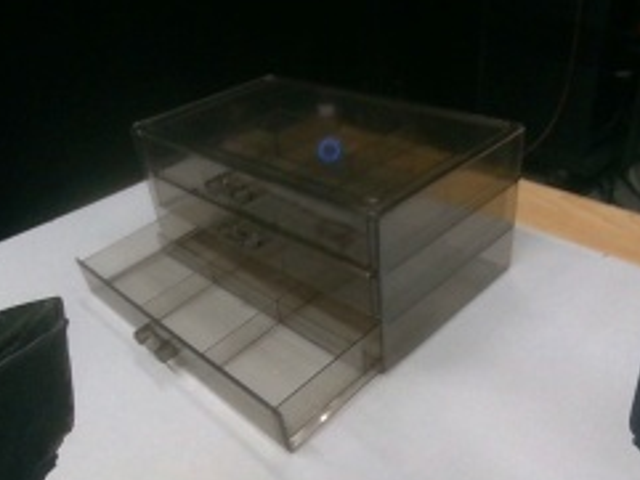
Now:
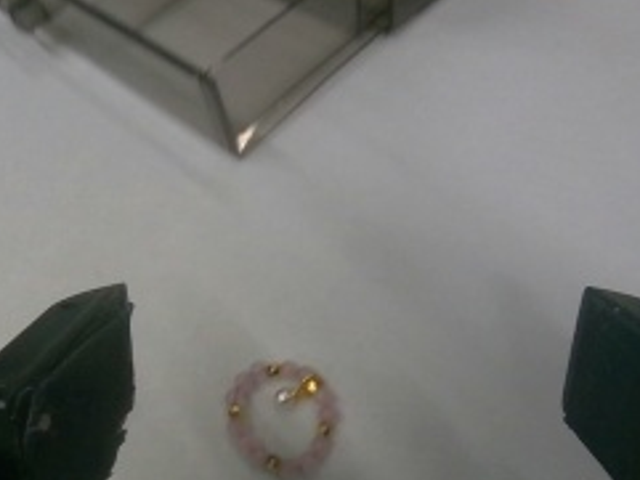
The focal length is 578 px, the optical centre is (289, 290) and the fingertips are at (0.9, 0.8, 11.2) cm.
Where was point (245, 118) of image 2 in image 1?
[295, 425]
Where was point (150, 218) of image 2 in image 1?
out of view
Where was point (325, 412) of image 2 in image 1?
out of view
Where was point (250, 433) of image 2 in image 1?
out of view
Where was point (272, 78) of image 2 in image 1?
[312, 400]
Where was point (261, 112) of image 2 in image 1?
[306, 422]
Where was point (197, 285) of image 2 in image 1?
out of view
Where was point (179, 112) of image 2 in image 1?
[253, 419]
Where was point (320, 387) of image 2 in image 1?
out of view
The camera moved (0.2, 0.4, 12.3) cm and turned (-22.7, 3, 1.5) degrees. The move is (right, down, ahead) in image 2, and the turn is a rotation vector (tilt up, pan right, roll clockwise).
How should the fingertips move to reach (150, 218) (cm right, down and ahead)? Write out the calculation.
Same point in image 1: out of view, so can't triangulate
Estimated depth ≈ 17.1 cm
Right of the camera = (x - centre x) · depth / focal length = (150 - 289) · 17.1 / 578 = -4.1 cm
Down from the camera = (y - centre y) · depth / focal length = (218 - 290) · 17.1 / 578 = -2.1 cm
Offset = (right, down, depth) - fingertips = (-4.1, -2.1, 17.1) - (0.9, 0.8, 11.2) = (-5.0, -2.9, 5.9) cm
If I closed now, would that point be between the fingertips? no
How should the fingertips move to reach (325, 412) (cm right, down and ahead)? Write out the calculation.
Same point in image 1: out of view, so can't triangulate
Estimated depth ≈ 13.5 cm
Right of the camera = (x - centre x) · depth / focal length = (325 - 289) · 13.5 / 578 = 0.8 cm
Down from the camera = (y - centre y) · depth / focal length = (412 - 290) · 13.5 / 578 = 2.8 cm
Offset = (right, down, depth) - fingertips = (0.8, 2.8, 13.5) - (0.9, 0.8, 11.2) = (-0.1, 2.0, 2.3) cm
If I closed now, would that point be between the fingertips? no
